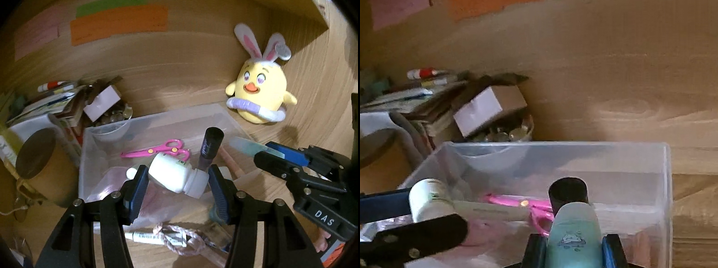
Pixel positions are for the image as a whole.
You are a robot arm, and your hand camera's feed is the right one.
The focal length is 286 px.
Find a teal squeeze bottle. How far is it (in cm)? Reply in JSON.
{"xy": [574, 251], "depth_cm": 11.0}
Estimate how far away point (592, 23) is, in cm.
30.3
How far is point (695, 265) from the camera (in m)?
0.223
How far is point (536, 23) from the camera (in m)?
0.319
